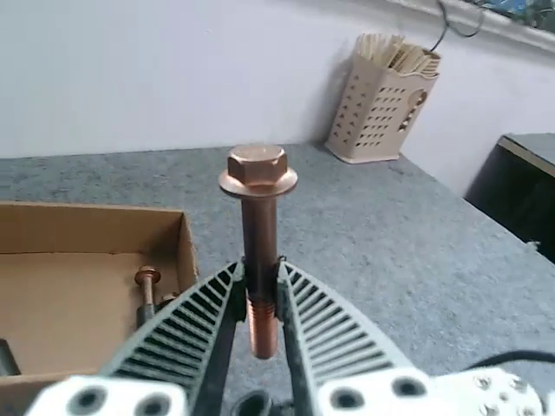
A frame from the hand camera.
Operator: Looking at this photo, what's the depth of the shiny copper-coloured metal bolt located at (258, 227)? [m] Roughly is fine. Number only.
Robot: 0.11
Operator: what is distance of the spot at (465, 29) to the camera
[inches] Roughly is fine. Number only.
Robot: 22
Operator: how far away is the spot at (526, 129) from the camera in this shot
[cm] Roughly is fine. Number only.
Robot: 86
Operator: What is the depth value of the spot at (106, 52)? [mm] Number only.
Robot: 397
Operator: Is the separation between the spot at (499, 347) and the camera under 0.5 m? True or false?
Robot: true
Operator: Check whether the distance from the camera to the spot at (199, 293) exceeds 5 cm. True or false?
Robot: true
